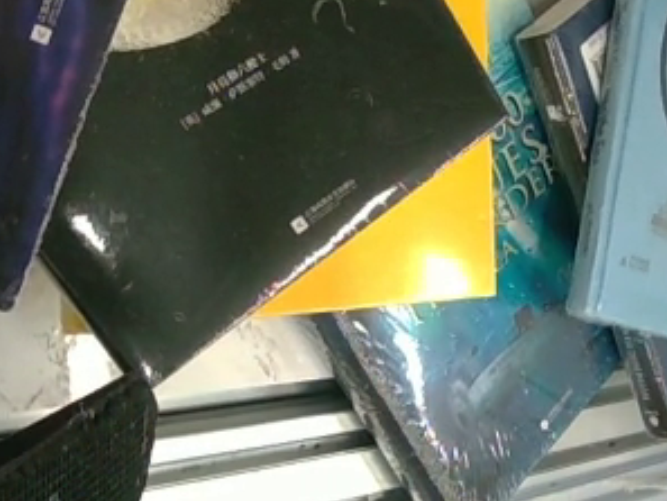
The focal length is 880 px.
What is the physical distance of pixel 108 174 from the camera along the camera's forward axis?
257 mm

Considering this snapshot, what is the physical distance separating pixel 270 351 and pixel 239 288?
84 millimetres

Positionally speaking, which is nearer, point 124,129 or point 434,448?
point 124,129

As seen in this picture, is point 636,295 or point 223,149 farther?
point 636,295

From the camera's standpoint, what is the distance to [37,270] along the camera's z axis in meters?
0.299

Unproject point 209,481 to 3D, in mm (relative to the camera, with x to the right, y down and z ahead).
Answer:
(-47, 89, 342)

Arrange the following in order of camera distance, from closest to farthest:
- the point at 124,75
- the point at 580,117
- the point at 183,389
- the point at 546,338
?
the point at 124,75 < the point at 183,389 < the point at 580,117 < the point at 546,338

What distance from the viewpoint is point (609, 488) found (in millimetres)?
470

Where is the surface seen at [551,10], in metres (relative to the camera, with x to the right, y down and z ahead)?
(0.093, -0.103, 0.370)

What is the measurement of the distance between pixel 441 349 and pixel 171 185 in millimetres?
145

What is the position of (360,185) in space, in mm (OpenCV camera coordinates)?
(9, -21, 283)

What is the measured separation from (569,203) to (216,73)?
0.192 metres

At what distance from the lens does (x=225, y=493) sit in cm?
34.6

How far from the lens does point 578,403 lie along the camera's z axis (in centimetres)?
41.1

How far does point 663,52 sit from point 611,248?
0.092m

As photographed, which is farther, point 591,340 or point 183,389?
point 591,340

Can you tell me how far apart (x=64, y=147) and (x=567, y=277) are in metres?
0.242

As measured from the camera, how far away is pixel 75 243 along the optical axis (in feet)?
0.839

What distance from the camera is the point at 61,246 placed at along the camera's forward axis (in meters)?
0.255

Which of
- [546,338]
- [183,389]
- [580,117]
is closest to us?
[183,389]

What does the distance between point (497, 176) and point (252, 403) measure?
13.7cm

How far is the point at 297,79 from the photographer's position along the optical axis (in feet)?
0.900

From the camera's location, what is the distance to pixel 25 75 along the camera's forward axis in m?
0.232
